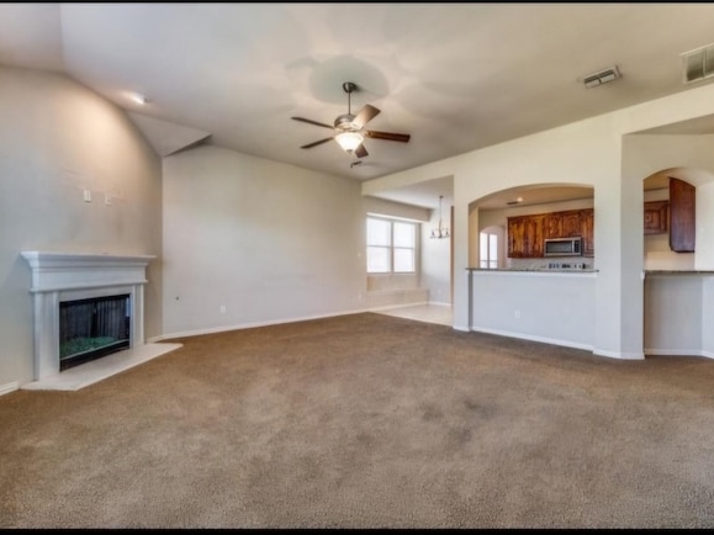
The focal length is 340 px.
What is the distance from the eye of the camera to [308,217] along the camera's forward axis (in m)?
6.77

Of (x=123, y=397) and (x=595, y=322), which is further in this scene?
(x=595, y=322)

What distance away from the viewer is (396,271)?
9254 mm

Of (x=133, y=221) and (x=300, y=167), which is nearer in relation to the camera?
(x=133, y=221)

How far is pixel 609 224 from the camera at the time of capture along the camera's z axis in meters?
4.01

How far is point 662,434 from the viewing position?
220 centimetres

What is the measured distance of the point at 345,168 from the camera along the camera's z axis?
21.5 feet

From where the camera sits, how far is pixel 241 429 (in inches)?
92.8

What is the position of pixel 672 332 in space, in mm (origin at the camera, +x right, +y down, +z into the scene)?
(3898, 796, 4062)

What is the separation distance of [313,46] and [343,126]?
0.75 meters

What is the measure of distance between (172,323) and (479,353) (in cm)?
442

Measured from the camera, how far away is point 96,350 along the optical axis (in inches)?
157

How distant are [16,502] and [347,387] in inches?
83.2

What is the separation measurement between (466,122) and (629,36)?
5.98ft

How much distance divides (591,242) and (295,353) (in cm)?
636

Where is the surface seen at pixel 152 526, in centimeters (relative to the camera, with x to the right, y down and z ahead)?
(-88, 112, 149)

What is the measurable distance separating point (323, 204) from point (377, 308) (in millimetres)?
2827

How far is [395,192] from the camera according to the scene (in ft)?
24.4

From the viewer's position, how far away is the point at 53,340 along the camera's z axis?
11.2ft

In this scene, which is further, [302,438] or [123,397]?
[123,397]

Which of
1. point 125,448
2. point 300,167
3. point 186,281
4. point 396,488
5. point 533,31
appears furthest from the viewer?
point 300,167

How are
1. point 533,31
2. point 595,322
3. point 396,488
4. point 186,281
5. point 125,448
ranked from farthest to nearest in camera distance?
point 186,281 → point 595,322 → point 533,31 → point 125,448 → point 396,488

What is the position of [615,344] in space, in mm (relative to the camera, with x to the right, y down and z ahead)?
(3108, 922, 3968)
